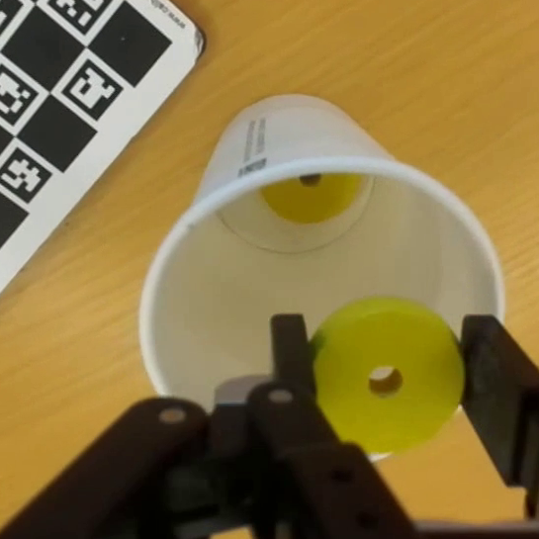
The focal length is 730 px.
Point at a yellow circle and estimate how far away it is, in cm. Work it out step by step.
Location: (386, 343)
Endpoints: (380, 298), (398, 450)
Span in the image = √((398 − 380)² + (450 − 298)²) = 153 px
Real span ≈ 3.6 cm
Depth = focal length × real span / span in the image = 730 × 3.6 / 153 = 17.2 cm
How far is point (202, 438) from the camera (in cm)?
11.7
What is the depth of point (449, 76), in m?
0.253
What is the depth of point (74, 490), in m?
0.100
